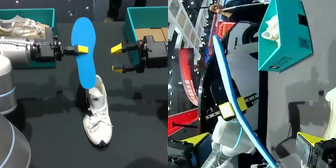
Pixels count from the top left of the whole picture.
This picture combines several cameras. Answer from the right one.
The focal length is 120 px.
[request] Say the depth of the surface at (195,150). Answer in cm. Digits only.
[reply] 7
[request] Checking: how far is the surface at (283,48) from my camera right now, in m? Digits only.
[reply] 0.40
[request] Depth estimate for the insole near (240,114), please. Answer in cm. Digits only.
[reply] 18
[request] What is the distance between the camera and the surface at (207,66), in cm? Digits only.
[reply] 260
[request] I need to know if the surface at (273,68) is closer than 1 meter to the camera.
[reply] yes
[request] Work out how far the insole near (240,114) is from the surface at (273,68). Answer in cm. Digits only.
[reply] 53
